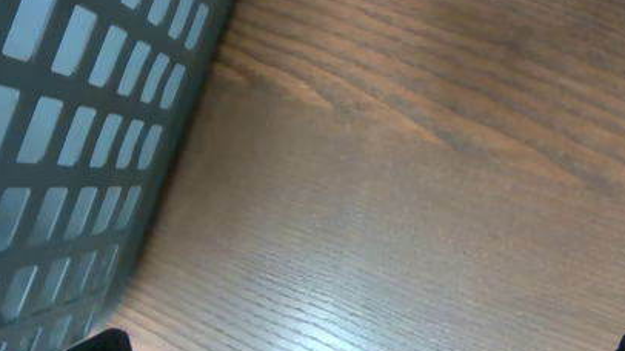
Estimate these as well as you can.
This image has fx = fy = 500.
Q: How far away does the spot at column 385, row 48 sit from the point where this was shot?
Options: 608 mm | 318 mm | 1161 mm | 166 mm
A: 318 mm
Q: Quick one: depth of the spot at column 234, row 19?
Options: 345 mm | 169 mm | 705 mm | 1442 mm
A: 345 mm
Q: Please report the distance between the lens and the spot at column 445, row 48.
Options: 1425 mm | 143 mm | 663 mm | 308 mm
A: 308 mm
